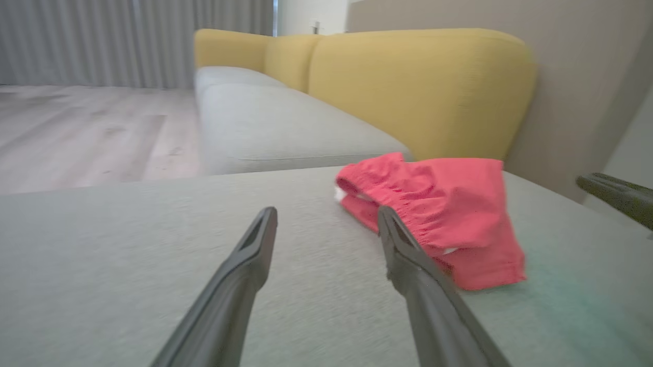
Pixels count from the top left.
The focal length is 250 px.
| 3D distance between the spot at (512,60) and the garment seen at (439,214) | 700 millimeters |
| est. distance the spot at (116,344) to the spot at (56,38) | 3828 millimeters |
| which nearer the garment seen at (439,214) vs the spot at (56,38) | The garment seen at (439,214) |
